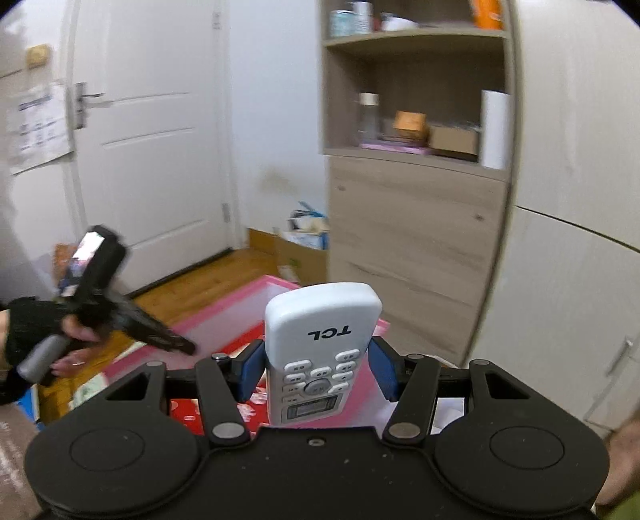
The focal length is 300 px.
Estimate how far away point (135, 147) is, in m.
1.052
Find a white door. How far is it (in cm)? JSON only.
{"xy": [140, 140], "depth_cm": 106.2}
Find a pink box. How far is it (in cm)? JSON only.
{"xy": [224, 316], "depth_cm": 40.3}
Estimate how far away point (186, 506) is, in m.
0.035
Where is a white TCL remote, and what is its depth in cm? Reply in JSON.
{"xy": [320, 320], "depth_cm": 11.1}
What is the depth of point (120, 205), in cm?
108.9
